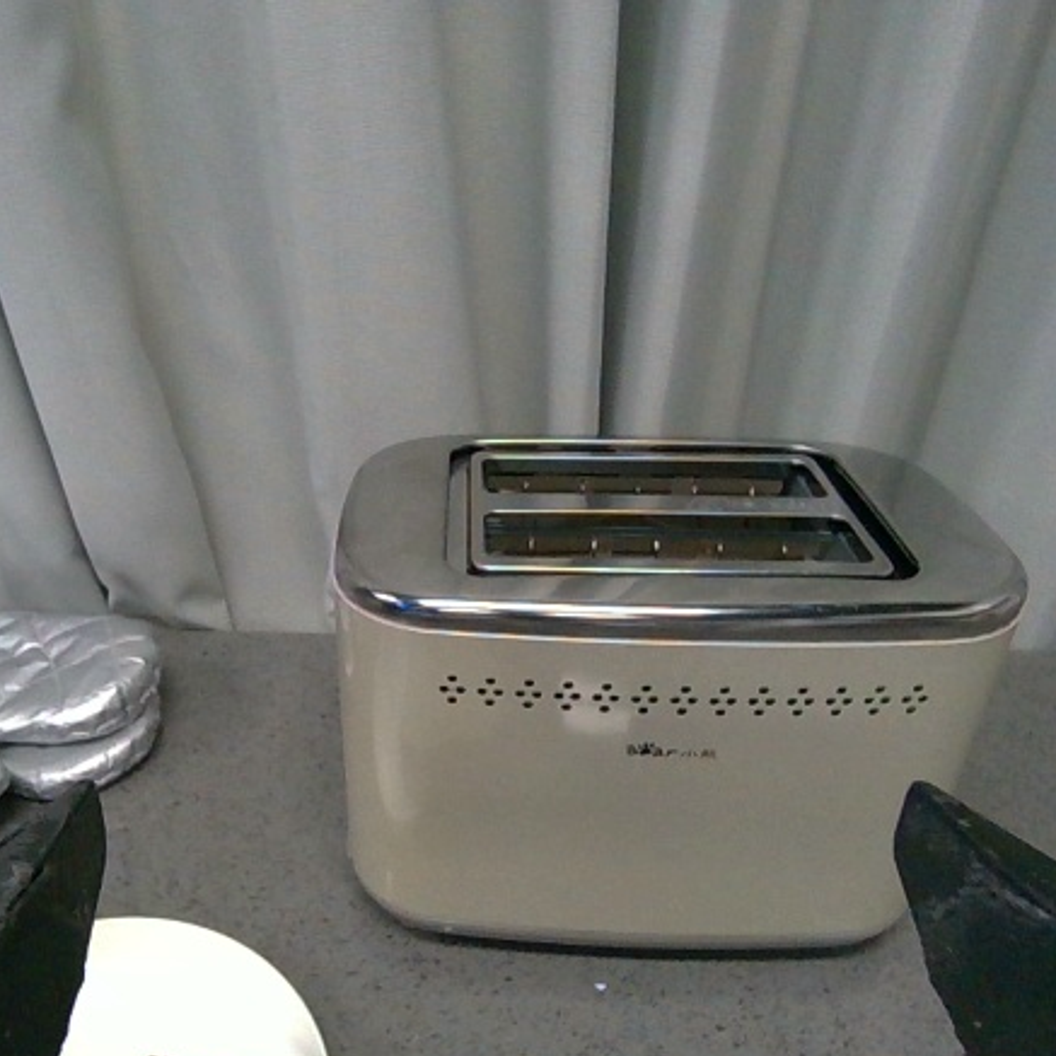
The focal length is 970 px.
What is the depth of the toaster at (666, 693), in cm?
34.8
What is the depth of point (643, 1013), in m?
0.393
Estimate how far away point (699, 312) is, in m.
0.535
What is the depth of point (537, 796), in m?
0.363
